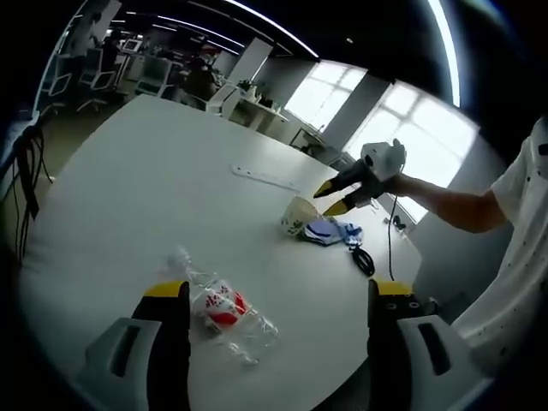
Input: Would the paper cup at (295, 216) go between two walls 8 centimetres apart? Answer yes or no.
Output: Yes.
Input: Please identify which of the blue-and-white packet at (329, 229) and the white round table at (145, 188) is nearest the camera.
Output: white round table
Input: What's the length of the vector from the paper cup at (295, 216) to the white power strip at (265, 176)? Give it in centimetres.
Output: 26.7
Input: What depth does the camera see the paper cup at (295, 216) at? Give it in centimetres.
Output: 39.2
